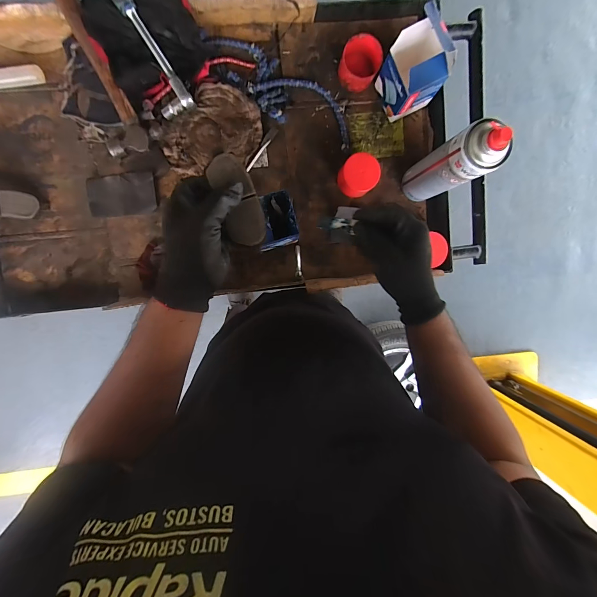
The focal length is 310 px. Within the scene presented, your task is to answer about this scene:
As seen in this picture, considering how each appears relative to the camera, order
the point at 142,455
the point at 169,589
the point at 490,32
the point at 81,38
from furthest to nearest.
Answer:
the point at 490,32
the point at 81,38
the point at 142,455
the point at 169,589

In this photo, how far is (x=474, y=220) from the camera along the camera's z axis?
602 mm

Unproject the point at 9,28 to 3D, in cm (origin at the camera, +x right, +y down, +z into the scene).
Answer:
(-46.6, -43.5, 49.5)

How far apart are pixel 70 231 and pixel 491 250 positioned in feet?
6.403

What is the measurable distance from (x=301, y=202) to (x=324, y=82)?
21.8cm

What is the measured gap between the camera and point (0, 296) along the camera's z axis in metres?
0.526

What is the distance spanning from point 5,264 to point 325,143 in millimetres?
603

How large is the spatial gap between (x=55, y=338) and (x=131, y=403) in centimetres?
146.3

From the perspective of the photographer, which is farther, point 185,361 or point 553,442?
point 553,442

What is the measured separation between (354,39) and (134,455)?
673mm

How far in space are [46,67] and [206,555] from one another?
758mm

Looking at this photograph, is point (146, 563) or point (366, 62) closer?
point (146, 563)

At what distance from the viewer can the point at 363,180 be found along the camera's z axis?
0.527 m

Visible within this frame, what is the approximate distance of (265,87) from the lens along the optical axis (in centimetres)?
53.5

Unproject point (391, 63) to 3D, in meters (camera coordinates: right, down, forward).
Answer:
(0.149, -0.373, 0.488)

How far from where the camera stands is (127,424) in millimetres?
314

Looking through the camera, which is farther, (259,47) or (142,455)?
(259,47)

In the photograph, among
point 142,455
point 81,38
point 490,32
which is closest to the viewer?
point 142,455

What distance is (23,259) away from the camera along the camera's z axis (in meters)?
0.539

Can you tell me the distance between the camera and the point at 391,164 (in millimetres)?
579

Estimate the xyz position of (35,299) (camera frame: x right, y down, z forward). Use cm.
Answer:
(-46.7, 0.1, 54.5)

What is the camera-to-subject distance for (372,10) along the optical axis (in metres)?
0.530

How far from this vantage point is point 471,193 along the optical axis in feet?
1.964
